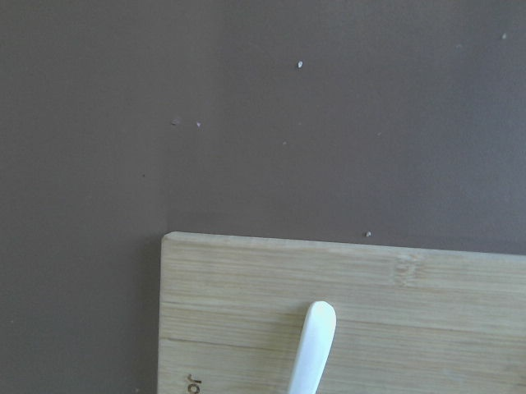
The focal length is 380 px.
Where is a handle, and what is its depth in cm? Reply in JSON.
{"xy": [320, 319], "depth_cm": 20.9}
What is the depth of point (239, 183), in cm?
23.9
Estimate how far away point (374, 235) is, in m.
0.230
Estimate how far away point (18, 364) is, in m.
0.268
